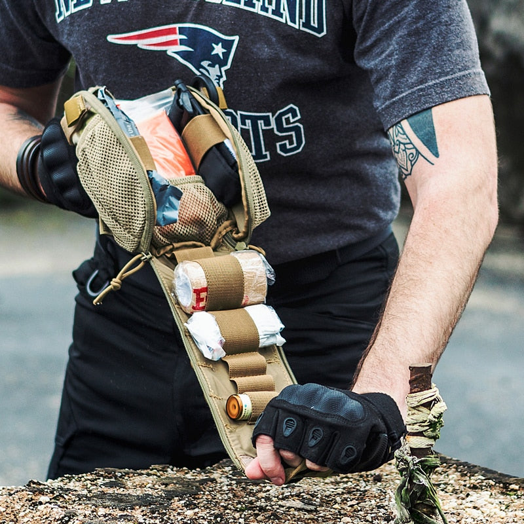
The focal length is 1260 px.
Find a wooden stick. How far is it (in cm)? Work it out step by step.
Location: (417, 387)
Endpoints: (419, 458), (420, 363)
Size in pixels = sqrt((420 - 419)^2 + (458 - 363)^2) = 95 px
Actual size: about 6.8 cm
Depth = focal length * actual size / size in pixels = 1260 * 6.8 / 95 = 90.2 cm
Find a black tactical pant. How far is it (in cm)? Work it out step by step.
Location: (158, 375)
Endpoints: (59, 417), (392, 273)
Size in pixels = sqrt((392 - 59)^2 + (417 - 273)^2) = 363 px
Actual size: about 39.6 cm
Depth = focal length * actual size / size in pixels = 1260 * 39.6 / 363 = 137.5 cm
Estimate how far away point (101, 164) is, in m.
1.12
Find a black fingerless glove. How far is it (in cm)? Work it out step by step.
Location: (334, 427)
Endpoints: (259, 416), (401, 436)
Size in pixels = sqrt((401 - 259)^2 + (436 - 416)^2) = 143 px
Actual size: about 10.6 cm
Depth = focal length * actual size / size in pixels = 1260 * 10.6 / 143 = 93.4 cm
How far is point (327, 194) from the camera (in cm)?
133.5
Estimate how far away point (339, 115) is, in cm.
130.3
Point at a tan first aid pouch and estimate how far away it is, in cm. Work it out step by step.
Location: (186, 241)
Endpoints: (101, 87), (294, 477)
Size in pixels = sqrt((294 - 101)^2 + (477 - 87)^2) = 435 px
Actual size: about 38.5 cm
Depth = focal length * actual size / size in pixels = 1260 * 38.5 / 435 = 111.5 cm
